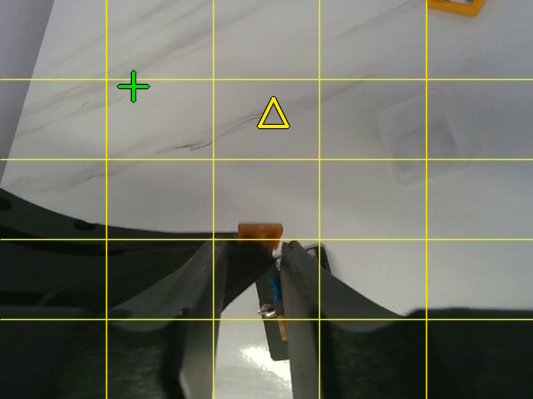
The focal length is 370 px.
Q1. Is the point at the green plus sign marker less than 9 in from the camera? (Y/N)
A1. N

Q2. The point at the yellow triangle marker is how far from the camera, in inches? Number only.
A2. 14.0

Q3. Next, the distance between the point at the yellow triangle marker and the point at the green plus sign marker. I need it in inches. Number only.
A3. 8.3

